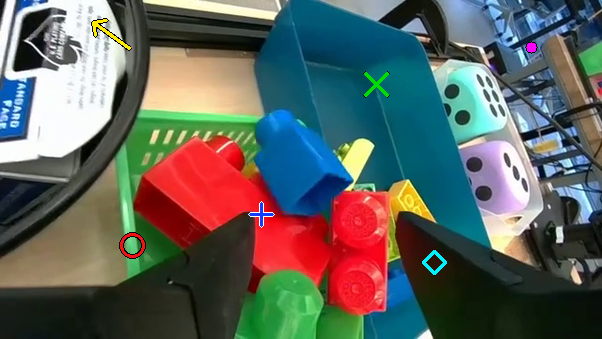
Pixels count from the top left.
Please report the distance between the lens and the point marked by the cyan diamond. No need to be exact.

Approximately 0.08 m.

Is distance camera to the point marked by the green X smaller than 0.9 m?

yes

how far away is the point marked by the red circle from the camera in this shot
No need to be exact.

Depth: 0.13 m.

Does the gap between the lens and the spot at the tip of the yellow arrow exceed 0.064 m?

yes

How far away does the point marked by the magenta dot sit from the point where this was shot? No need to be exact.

3.35 m.

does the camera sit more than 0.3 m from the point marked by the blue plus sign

no

